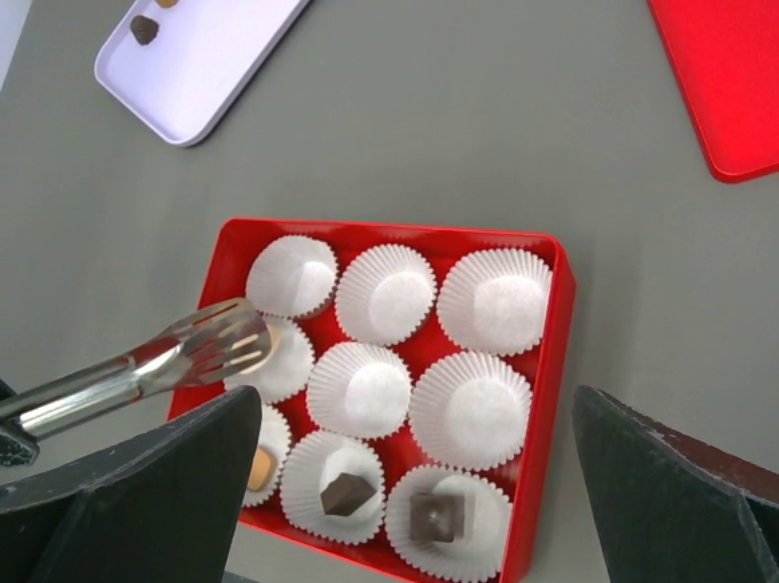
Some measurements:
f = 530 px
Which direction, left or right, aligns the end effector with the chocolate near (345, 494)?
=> The chocolate near (345, 494)? left.
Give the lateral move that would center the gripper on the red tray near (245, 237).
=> Estimate: 13.3 centimetres to the left.
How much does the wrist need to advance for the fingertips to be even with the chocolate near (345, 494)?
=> Approx. 5.1 centimetres.
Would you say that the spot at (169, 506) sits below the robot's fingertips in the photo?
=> Yes.
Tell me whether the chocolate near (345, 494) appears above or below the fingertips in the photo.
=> The chocolate near (345, 494) appears below the fingertips in the photo.
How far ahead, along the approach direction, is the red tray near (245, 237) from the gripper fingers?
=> I'd say 22.3 centimetres.
